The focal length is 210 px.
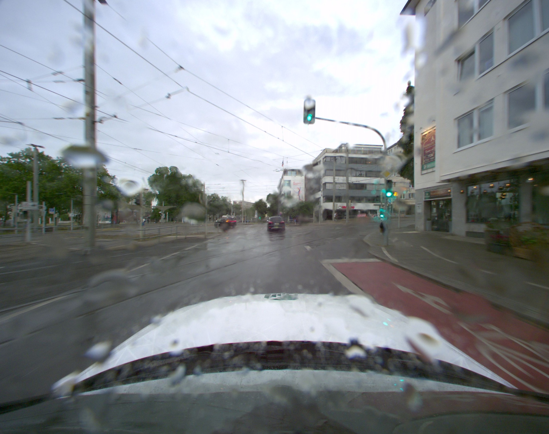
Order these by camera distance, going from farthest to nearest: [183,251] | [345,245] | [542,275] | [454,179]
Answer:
[454,179]
[345,245]
[183,251]
[542,275]

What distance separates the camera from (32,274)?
579 centimetres

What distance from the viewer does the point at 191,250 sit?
952cm

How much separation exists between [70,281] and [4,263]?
5212mm

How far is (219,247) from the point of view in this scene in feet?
33.4

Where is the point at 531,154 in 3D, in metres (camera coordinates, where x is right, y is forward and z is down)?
(9.45, 7.66, -2.26)

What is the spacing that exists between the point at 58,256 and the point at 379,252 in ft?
42.8

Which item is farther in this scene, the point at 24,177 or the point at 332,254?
the point at 24,177

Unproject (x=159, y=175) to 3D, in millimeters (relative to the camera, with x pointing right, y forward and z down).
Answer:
(-45652, 78771, -15076)

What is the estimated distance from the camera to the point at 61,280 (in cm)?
518

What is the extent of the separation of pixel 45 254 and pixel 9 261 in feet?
5.94

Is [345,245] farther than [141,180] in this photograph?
No

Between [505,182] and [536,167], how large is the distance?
370 cm

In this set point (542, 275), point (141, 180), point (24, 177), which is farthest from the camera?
point (24, 177)

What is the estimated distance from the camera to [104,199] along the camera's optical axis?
41.1 meters

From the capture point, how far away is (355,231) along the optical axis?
1753 cm

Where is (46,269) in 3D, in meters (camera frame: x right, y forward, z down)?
(-7.09, 6.28, 1.63)

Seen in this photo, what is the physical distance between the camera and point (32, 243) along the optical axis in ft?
44.1

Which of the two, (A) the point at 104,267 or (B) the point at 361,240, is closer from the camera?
(A) the point at 104,267

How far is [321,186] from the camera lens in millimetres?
51707

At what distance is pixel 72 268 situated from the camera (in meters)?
6.35

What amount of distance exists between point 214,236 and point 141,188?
226 inches

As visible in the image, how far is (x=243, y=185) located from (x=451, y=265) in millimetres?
51560
